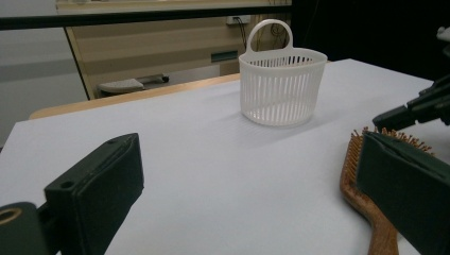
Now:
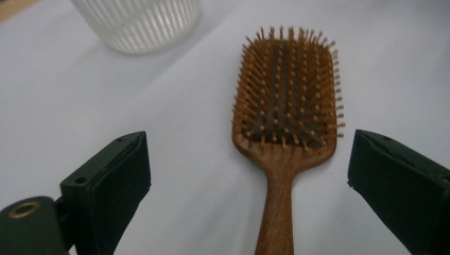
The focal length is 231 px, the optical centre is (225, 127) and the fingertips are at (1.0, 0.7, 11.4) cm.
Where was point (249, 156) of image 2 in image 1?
[353, 202]
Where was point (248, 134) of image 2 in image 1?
[353, 185]
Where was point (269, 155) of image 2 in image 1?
[372, 203]
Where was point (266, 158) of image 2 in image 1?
[371, 205]
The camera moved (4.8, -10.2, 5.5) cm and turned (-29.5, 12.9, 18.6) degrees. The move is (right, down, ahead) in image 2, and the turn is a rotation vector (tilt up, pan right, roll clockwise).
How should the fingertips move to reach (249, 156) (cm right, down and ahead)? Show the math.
Same point in image 1: (353, 202)
Lens distortion: small
Corrected for the turn = (353, 202) rotated by (29.5, -12.9, -18.6) degrees = (289, 47)
Parallax in y = 47 − 156 = -109 px
Pixels from centre = 47 − 127 = -80 px
Depth = (focal length × move down − pixels from centre × move ahead) ÷ parallax = (231 × (-10.2) − (-80) × 5.5) ÷ (-109) = (-2356.2 − (-440)) ÷ (-109) = -1916.2 ÷ (-109) = 17.6 cm
Right of the camera = (x − centre x) × depth ÷ focal length = (249 − 225) × 17.6 ÷ 231 = 1.8 cm
Down from the camera = (y − centre y) × depth ÷ focal length = (156 − 127) × 17.6 ÷ 231 = 2.2 cm
From the fingertips = (right, down, depth) − fingertips = (1.8, 2.2, 17.6) − (1.0, 0.7, 11.4) = (0.8, 1.5, 6.2) cm
Would the fingertips close on that exact spot? no
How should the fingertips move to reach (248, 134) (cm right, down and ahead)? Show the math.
Same point in image 1: (353, 185)
Lens distortion: small
Corrected for the turn = (353, 185) rotated by (29.5, -12.9, -18.6) degrees = (288, 31)
Parallax in y = 31 − 134 = -103 px
Pixels from centre = 31 − 127 = -96 px
Depth = (focal length × move down − pixels from centre × move ahead) ÷ parallax = (231 × (-10.2) − (-96) × 5.5) ÷ (-103) = (-2356.2 − (-528)) ÷ (-103) = -1828.2 ÷ (-103) = 17.7 cm
Right of the camera = (x − centre x) × depth ÷ focal length = (248 − 225) × 17.7 ÷ 231 = 1.8 cm
Down from the camera = (y − centre y) × depth ÷ focal length = (134 − 127) × 17.7 ÷ 231 = 0.5 cm
From the fingertips = (right, down, depth) − fingertips = (1.8, 0.5, 17.7) − (1.0, 0.7, 11.4) = (0.8, -0.2, 6.3) cm
Would the fingertips close on that exact spot? no
